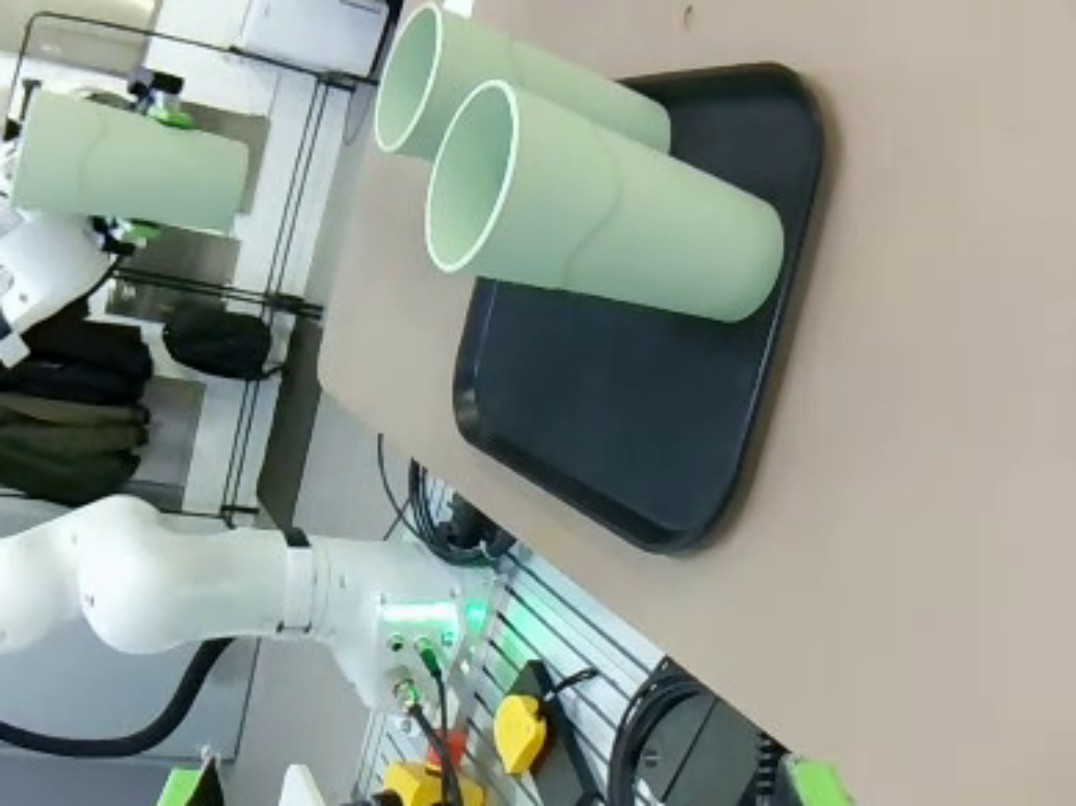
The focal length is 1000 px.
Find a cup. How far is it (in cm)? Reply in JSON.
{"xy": [547, 200], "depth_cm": 39.7}
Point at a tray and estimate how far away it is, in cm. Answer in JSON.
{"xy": [622, 407], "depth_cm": 57.7}
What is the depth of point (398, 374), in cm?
90.8
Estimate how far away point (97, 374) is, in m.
3.837
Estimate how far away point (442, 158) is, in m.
0.453
